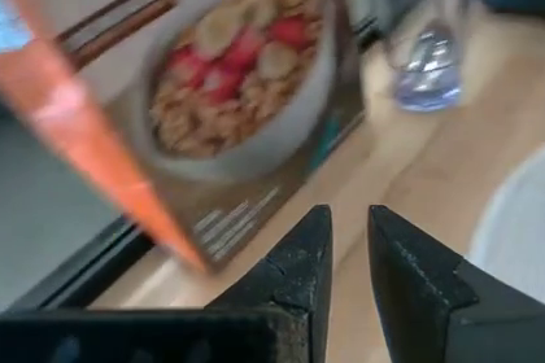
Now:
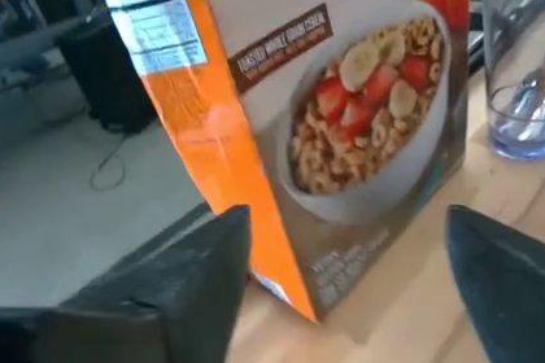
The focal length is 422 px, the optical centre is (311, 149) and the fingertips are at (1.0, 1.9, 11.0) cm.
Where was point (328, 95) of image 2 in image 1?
[185, 64]
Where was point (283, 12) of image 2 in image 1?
out of view
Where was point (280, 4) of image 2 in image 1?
out of view
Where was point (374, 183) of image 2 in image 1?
[253, 144]
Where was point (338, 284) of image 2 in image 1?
[227, 239]
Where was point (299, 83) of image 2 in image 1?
[146, 55]
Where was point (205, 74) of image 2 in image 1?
[33, 54]
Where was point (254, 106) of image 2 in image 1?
[95, 82]
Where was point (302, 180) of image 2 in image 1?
[169, 147]
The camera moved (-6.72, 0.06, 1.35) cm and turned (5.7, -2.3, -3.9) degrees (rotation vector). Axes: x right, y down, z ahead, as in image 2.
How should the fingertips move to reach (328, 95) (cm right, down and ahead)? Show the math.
Match in image 1: (185, 64)
Lens distortion: small
Without the rotation = (185, 64) rotated by (-5.7, 2.3, 3.9) degrees = (210, 100)
Shift in x = 210 − 328 = -118 px
Pixels from centre = 210 − 311 = -101 px
Depth = (focal length × move right − pixels from centre × move ahead) ÷ shift = (422 × (-6.72) − (-101) × 1.35) ÷ (-118) = (-2835.84 − (-136.35)) ÷ (-118) = -2699.49 ÷ (-118) = 22.9 cm
Right of the camera = (x − centre x) × depth ÷ focal length = (328 − 311) × 22.9 ÷ 422 = 0.9 cm
Down from the camera = (y − centre y) × depth ÷ focal length = (95 − 149) × 22.9 ÷ 422 = -2.9 cm
From the fingertips = (right, down, depth) − fingertips = (0.9, -2.9, 22.9) − (1.0, 1.9, 11.0) = (-0.1, -4.8, 11.9) cm
Between the fingers? no
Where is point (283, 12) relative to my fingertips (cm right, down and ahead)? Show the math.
Match in image 1: out of view, so can't triangulate
Depth ≈ 19.3 cm
Right of the camera = (x − centre x) × depth ÷ focal length = (283 − 311) × 19.3 ÷ 422 = -1.3 cm
Down from the camera = (y − centre y) × depth ÷ focal length = (12 − 149) × 19.3 ÷ 422 = -6.3 cm
From the fingertips = (right, down, depth) − fingertips = (-1.3, -6.3, 19.3) − (1.0, 1.9, 11.0) = (-2.3, -8.2, 8.3) cm
Between the fingers? no
